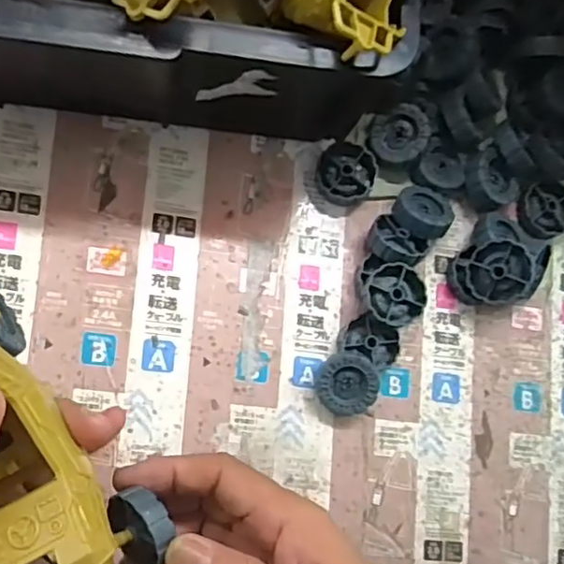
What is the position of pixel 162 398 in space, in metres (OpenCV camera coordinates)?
(-0.074, 0.073, 0.358)

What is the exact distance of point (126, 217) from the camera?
1.271 feet

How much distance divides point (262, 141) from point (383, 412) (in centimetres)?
19.6

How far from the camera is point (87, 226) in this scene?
0.378 m

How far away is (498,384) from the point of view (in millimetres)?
417

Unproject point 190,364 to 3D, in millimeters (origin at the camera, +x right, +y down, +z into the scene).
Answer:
(-58, 53, 369)

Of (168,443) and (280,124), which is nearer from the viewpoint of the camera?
(168,443)

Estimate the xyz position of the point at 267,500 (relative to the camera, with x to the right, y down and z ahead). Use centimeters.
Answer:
(-0.7, 9.9, 25.8)

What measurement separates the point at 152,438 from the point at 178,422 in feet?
0.060

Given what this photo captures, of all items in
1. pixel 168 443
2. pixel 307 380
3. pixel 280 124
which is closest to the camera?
pixel 168 443

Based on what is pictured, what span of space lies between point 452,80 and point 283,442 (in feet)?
0.853

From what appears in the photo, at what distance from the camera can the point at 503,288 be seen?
407mm

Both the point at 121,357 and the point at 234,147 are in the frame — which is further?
the point at 234,147

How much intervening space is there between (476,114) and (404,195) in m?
0.078

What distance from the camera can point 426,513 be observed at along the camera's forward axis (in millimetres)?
375

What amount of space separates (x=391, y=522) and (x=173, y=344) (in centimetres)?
17.8

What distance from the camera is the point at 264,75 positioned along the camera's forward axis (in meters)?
0.361

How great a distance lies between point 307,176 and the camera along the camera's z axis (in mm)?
428

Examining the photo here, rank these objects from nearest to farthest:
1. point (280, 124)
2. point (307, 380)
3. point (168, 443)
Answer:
point (168, 443)
point (307, 380)
point (280, 124)

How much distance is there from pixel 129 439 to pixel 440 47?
322mm

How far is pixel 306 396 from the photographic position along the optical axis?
38.2 cm

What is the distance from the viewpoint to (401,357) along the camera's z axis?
0.406 metres
